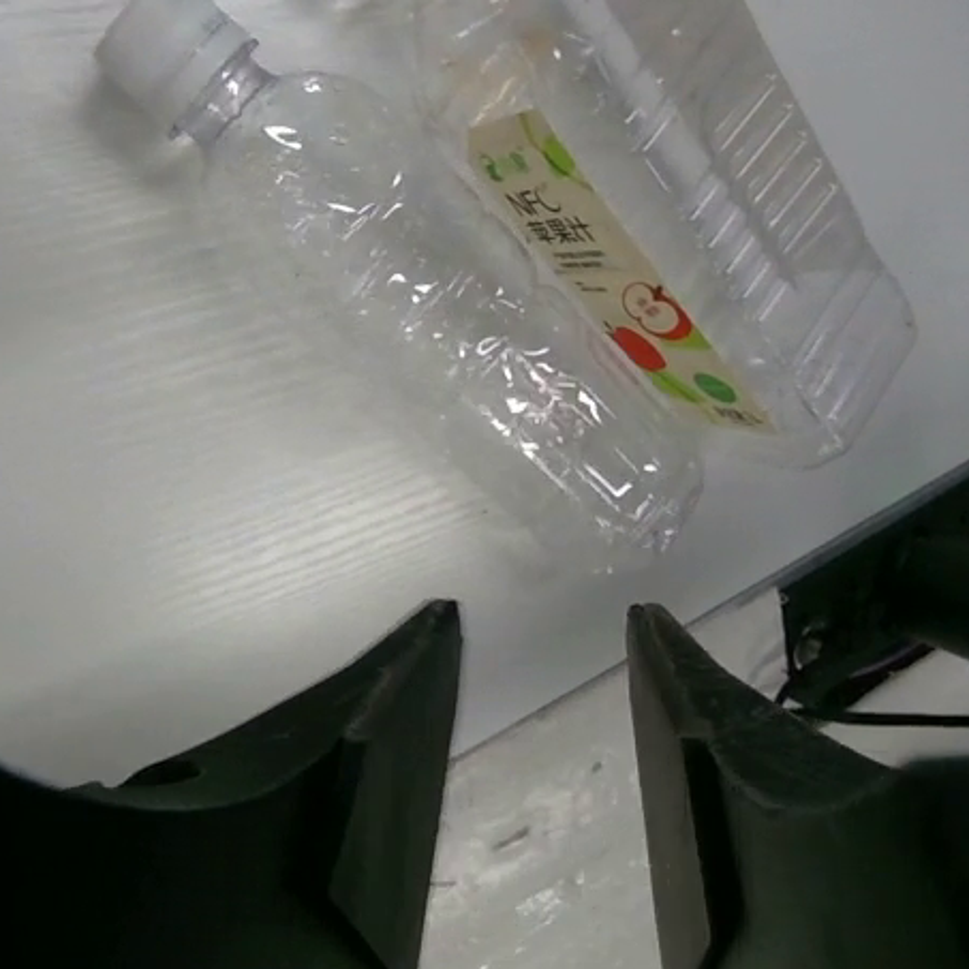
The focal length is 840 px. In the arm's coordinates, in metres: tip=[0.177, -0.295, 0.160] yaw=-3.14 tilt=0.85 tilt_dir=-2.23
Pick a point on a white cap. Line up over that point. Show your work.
White cap: pixel (165, 48)
Where the gripper would land: (289, 480)
Error right in the picture ≈ -0.029 m
Error up in the picture ≈ 0.116 m
Picture right, in the arm's axes = (cos(yaw), sin(yaw)) = (cos(-3.14), sin(-3.14)) = (-1.000, -0.002)
Picture up, in the arm's axes = (-sin(yaw), cos(yaw)) = (0.002, -1.000)
Move = error right × picture right + error up × picture up = -0.029 × (-1.000, -0.002) + 0.116 × (0.002, -1.000) = (0.029, -0.116) m
New position = tip + move = (0.177, -0.295) + (0.029, -0.116) = (0.206, -0.411) m
Length of the move = √(0.029² + (-0.116)²) = 0.120 m
Lined up before the move (within 0.02 m)? 0.120 ≥ 0.02, so no
